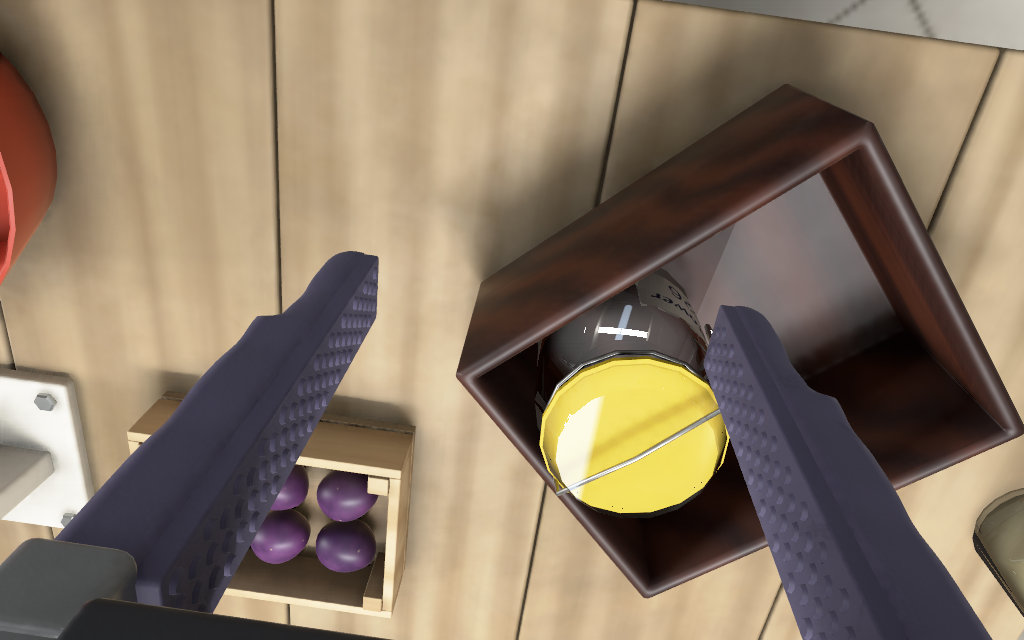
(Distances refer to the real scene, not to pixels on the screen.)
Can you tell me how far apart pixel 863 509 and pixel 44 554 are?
0.340ft

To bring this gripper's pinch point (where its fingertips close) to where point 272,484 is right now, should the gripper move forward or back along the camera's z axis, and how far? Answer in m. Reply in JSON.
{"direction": "back", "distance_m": 0.060}

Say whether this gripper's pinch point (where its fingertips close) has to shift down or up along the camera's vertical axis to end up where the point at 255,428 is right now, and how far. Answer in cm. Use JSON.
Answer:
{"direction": "down", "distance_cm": 1.8}

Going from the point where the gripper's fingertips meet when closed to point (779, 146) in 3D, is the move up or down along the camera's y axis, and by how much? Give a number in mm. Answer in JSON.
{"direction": "up", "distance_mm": 71}

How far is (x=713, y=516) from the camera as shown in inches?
15.01

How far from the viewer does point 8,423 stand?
473mm

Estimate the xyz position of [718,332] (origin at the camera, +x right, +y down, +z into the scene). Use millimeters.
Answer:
(48, 3, 161)

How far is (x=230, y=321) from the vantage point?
1.445 ft

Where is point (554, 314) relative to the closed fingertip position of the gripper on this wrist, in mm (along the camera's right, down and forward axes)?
(11, 0, 135)

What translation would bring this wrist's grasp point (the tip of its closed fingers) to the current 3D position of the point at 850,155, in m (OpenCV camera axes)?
(0.131, -0.065, 0.117)

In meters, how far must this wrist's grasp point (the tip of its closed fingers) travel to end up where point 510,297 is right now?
0.190

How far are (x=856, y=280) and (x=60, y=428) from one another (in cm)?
51.8

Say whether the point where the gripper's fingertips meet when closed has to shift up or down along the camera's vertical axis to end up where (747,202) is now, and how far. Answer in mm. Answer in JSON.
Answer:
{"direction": "up", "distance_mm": 44}

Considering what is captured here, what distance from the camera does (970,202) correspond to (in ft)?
1.237

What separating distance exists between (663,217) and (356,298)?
0.653 feet

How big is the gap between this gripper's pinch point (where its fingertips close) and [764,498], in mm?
68

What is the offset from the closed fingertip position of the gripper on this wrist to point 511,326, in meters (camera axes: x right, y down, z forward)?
(-0.008, 0.005, 0.155)

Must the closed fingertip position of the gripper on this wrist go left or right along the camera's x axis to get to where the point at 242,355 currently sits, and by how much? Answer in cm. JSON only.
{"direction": "left", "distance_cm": 5.3}

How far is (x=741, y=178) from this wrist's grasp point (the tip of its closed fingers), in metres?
0.162

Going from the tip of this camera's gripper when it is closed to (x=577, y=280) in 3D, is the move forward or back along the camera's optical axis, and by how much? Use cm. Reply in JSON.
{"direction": "forward", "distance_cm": 14.9}
